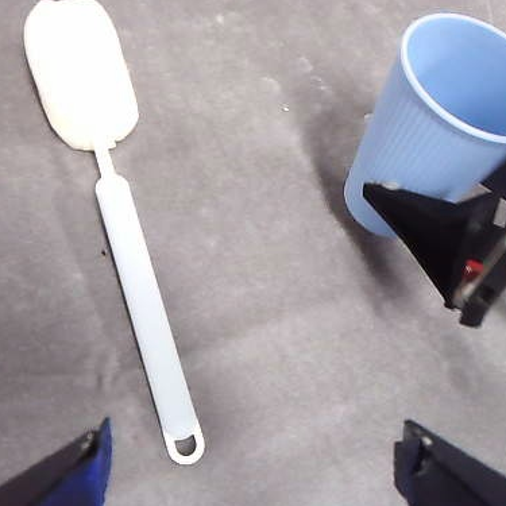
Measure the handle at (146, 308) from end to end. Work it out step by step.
True span ≈ 17.4 cm
Endpoints: (108, 170), (190, 463)
Span in the image = √((190 − 108)² + (463 − 170)²) = 304 px
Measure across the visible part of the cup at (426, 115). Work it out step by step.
True span ≈ 7.4 cm
Endpoints: (391, 70), (478, 182)
Span in the image = √((478 − 391)² + (182 − 70)²) = 142 px
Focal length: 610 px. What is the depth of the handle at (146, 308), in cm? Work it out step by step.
Distance = focal length × true span ÷ span in the image = 610 × 17.4 ÷ 304 = 34.9 cm
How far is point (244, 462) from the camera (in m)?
0.324
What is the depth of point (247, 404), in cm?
33.8
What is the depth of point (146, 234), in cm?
36.8
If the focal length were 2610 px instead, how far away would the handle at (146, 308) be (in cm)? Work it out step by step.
Distance = focal length × true span ÷ span in the image = 2610 × 17.4 ÷ 304 = 149.4 cm
